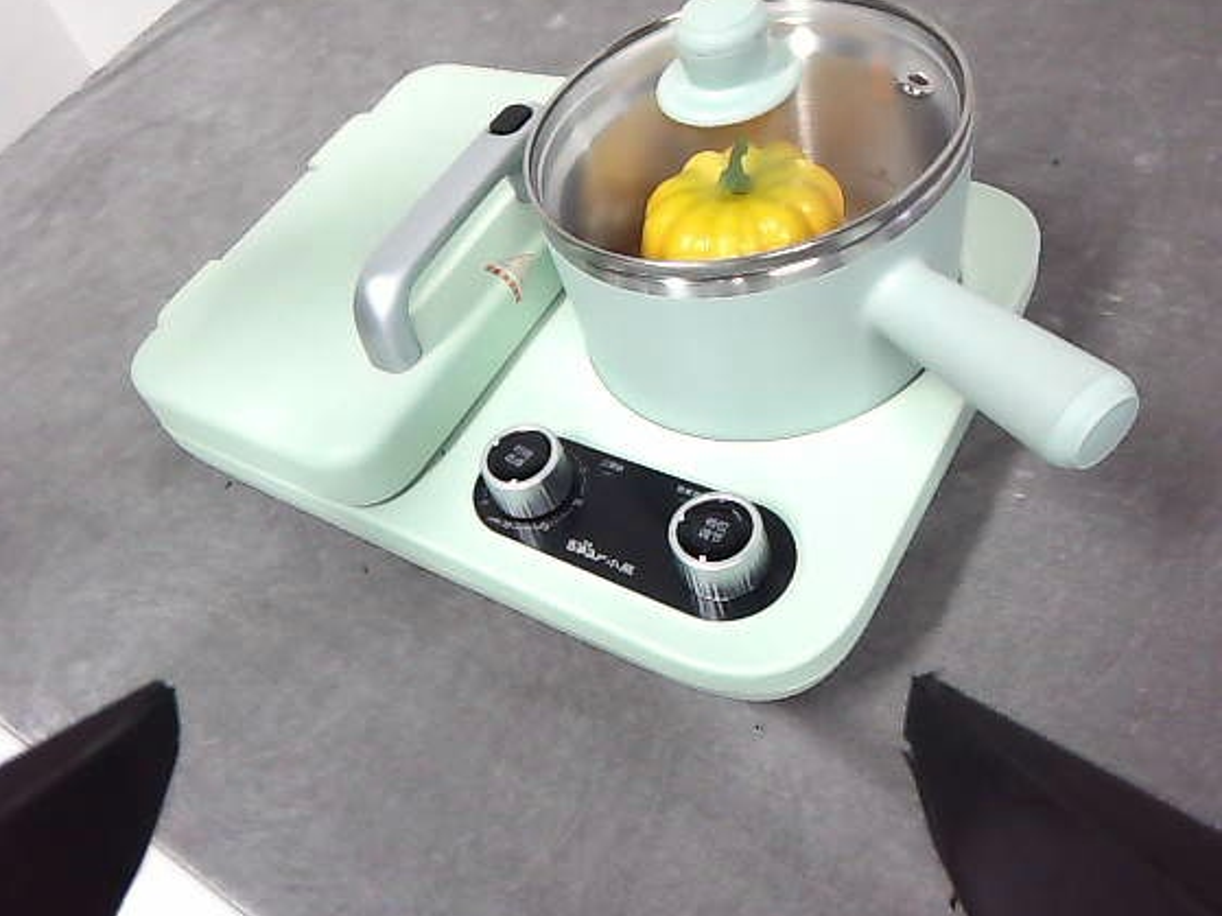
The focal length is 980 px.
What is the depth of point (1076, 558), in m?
0.373
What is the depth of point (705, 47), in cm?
33.4
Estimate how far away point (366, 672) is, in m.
0.433
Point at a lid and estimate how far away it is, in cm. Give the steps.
Pixel: (844, 75)
Opposite edges: (538, 206), (965, 64)
Size in the image = sqrt((965 - 538)^2 + (206 - 64)^2) = 450 px
Real size: about 15.5 cm
Depth = focal length * real size / size in the image = 980 * 15.5 / 450 = 33.8 cm
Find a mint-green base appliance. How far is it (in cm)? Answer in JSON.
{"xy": [256, 374], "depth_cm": 43.7}
